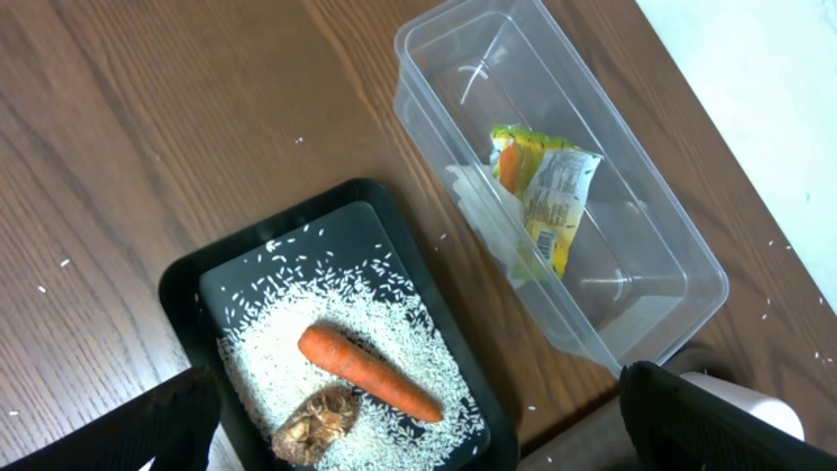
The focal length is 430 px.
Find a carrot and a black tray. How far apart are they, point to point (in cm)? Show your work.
Carrot: pixel (327, 347), depth ≈ 33.2 cm
Black tray: pixel (196, 318), depth ≈ 33.7 cm
Difference across the image ≈ 10.8 cm
Depth difference = 33.7 - 33.2 = 0.5 cm
Straight-line distance = sqrt(difference across the image^2 + depth difference^2) = sqrt(10.8^2 + 0.5^2) = 10.8 cm
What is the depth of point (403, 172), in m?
0.40
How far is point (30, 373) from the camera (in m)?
0.31
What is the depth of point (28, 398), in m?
0.31
